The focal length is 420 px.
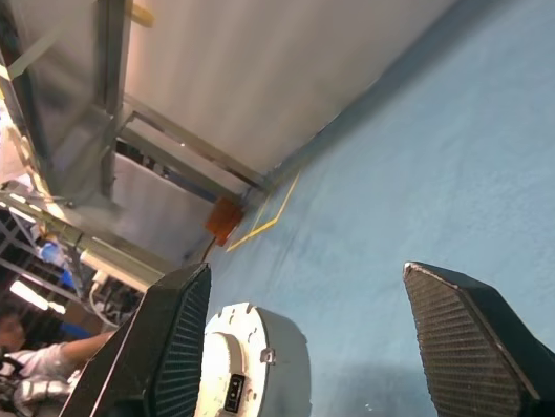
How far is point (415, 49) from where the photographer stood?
55.1 centimetres

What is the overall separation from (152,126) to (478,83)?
730 millimetres

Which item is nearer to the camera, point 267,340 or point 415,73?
point 267,340

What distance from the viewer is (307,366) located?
0.584 ft

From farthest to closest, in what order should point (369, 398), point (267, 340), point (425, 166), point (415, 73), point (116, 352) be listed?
point (415, 73), point (425, 166), point (369, 398), point (267, 340), point (116, 352)

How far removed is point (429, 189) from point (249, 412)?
239 mm

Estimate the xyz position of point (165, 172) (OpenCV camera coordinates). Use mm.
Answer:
(-318, -99, 1169)

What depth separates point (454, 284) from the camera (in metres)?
0.080

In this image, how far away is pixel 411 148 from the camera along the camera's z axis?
0.403 metres

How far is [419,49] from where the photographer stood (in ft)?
1.773

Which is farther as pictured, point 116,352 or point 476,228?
point 476,228

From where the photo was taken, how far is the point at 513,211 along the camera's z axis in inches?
9.37

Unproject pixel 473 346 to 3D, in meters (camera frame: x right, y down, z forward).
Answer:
(0.034, 0.024, 0.072)

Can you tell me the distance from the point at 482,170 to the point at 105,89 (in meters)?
0.745

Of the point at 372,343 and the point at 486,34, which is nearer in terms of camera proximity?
the point at 372,343

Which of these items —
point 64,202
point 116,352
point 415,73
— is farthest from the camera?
point 64,202

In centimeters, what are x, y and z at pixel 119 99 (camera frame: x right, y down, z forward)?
(-32.6, -22.4, 84.9)

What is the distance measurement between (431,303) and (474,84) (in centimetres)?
32.5

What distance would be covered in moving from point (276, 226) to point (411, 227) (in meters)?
0.436

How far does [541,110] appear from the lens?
264 mm

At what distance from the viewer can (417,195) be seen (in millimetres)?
347

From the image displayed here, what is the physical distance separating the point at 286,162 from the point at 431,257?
2.139 ft

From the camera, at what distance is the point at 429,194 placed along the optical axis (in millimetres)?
330
